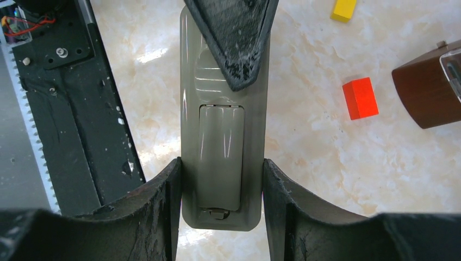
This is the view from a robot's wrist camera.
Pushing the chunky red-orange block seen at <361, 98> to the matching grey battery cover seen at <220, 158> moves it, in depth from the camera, closer
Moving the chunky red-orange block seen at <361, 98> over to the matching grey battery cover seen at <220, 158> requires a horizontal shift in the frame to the left.
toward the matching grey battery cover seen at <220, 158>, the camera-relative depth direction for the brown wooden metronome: closer
